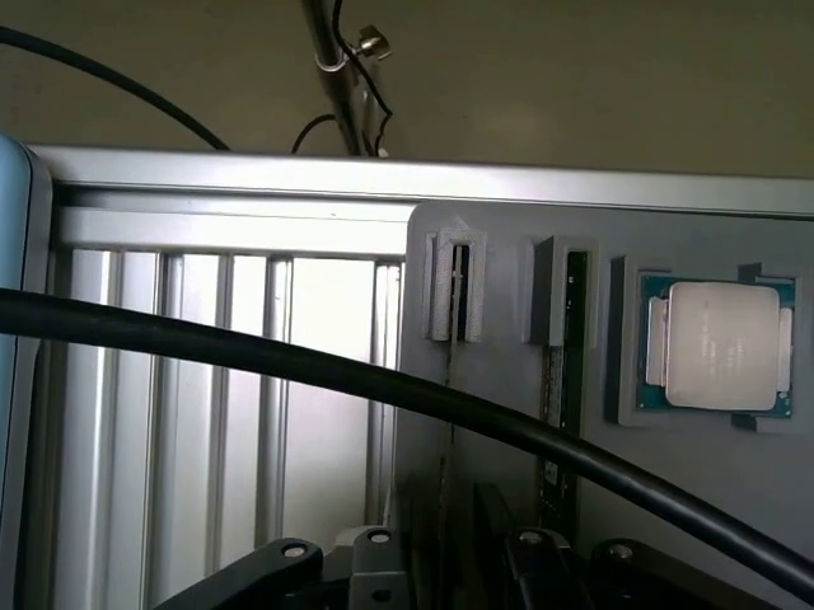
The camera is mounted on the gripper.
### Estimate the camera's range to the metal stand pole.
0.370 metres

